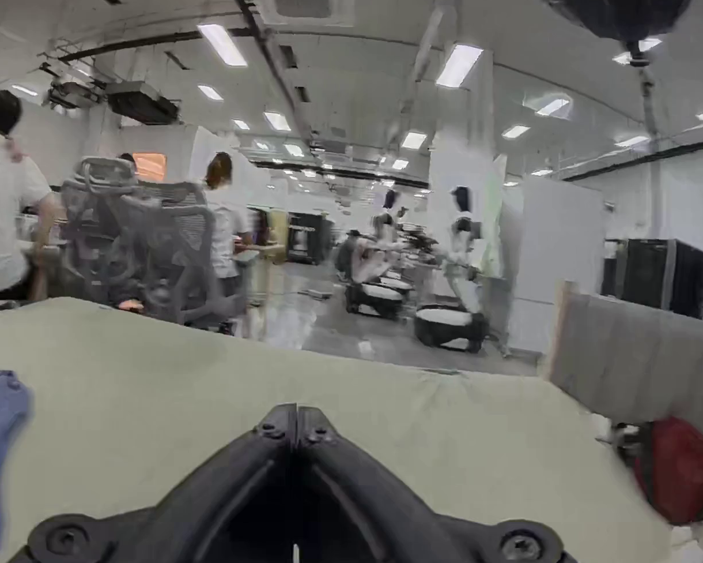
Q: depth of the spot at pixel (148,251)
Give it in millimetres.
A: approx. 1344 mm
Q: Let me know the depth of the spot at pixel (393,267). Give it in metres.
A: approx. 4.254 m
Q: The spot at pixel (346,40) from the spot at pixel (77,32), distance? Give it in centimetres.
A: approx. 578.9 cm
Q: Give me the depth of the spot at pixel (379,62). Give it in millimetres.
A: approx. 5984 mm
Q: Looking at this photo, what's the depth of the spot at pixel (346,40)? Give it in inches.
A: approx. 212.9 in
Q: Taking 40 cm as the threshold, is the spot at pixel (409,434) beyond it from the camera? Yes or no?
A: yes
